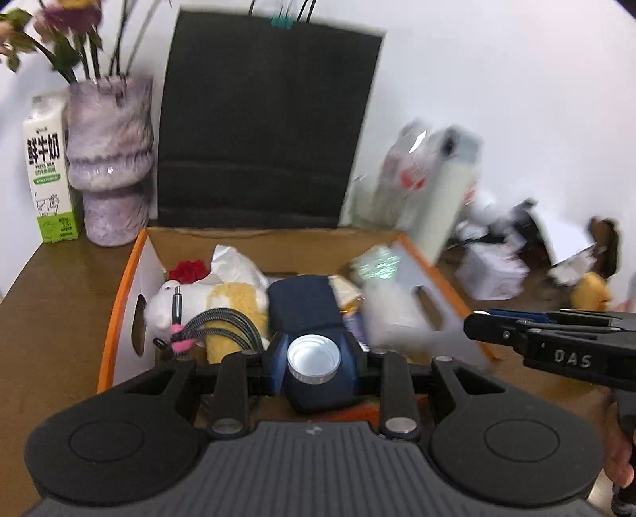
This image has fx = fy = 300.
The actual distance between the plush toy near (167, 302) and the white bottle cap near (314, 358) is close to 17 cm.
The actual distance between the dark blue case near (304, 302) and the black paper bag near (258, 119) is close to 22 cm.
The actual distance between the purple vase near (109, 159) and the orange cardboard box near (119, 294) is close to 19 cm.
